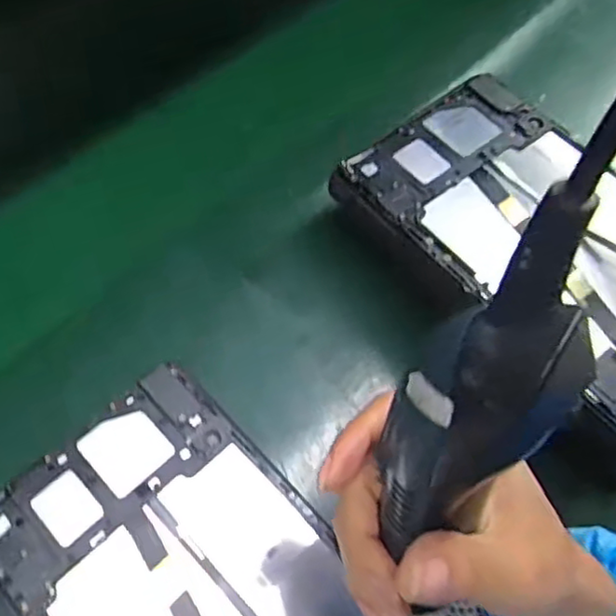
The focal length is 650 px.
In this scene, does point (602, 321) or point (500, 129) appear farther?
point (500, 129)

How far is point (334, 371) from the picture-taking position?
1.376ft

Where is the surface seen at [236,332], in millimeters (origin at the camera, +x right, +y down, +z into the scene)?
(-52, 16, 442)

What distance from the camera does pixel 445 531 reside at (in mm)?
221

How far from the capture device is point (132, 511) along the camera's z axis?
354 millimetres

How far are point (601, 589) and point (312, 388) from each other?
7.61 inches

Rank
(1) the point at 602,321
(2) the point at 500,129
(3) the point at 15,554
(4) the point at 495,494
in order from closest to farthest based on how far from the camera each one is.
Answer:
1. (4) the point at 495,494
2. (3) the point at 15,554
3. (1) the point at 602,321
4. (2) the point at 500,129

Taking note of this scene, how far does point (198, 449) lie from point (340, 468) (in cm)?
16.0

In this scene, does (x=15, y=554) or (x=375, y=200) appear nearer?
(x=15, y=554)

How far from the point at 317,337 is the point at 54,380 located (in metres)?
0.175

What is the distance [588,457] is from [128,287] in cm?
32.8

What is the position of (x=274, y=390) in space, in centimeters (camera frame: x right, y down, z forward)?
(-2.4, 5.3, 42.1)

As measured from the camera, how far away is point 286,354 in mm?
431

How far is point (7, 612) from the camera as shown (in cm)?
31.8

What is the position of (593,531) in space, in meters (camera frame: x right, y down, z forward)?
(0.136, 0.109, 0.337)

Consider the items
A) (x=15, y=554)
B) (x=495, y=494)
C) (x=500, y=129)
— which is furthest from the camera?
(x=500, y=129)

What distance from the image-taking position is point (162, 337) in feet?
1.413

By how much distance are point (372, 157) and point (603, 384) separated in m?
0.199

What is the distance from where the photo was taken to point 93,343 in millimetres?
426

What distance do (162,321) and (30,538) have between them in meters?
0.160

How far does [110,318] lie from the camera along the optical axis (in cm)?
43.4

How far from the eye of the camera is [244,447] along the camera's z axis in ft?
1.263
